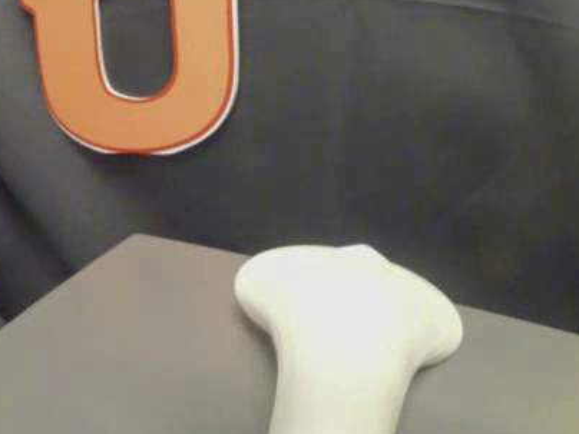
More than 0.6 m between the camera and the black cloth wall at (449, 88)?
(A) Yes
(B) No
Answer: B
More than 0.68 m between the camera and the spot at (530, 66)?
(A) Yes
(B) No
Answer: B
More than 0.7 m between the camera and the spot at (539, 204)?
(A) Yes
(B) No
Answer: B
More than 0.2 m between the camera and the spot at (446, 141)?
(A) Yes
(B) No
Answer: A
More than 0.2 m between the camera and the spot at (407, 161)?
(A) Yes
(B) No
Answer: A
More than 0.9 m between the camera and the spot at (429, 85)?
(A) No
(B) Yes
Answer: A
